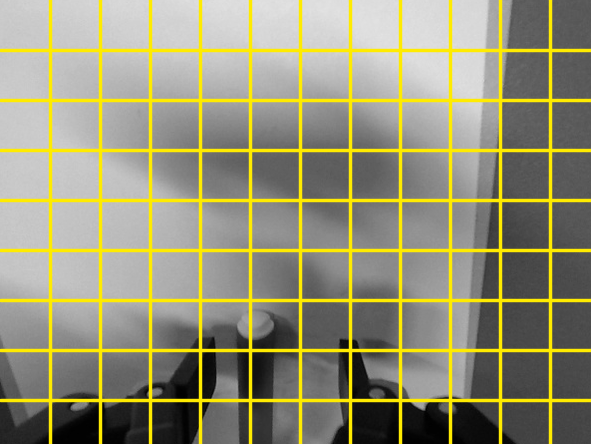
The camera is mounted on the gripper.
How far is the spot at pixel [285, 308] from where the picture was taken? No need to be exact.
0.17 metres
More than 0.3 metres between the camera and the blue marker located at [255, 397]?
No
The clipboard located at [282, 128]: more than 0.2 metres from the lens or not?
No
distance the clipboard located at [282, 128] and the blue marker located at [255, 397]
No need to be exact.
0.11 metres
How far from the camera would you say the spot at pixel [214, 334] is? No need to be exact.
0.17 metres
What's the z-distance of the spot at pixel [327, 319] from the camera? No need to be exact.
0.17 metres
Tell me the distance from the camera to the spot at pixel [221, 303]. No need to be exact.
0.17 metres
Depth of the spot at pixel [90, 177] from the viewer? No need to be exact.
0.15 metres
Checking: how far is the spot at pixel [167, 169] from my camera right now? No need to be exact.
0.15 metres
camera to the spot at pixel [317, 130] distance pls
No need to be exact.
0.14 metres
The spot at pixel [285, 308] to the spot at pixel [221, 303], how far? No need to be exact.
0.03 metres
